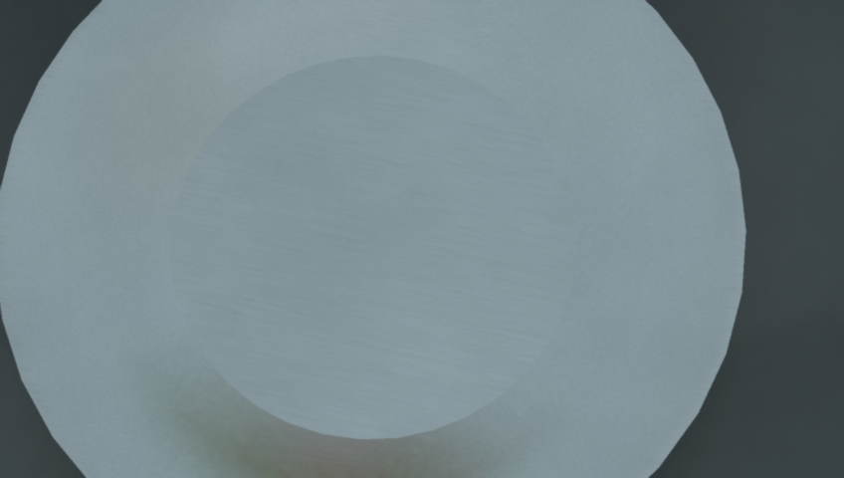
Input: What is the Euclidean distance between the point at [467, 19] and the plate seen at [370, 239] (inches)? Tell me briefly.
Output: Roughly 2.8 in in a straight line.
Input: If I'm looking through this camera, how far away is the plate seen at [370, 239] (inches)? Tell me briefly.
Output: Estimated at 15.5 in.
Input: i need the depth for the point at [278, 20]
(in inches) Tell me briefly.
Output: 16.1 in from the camera.
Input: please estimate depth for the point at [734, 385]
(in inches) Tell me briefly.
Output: Estimated at 15.1 in.
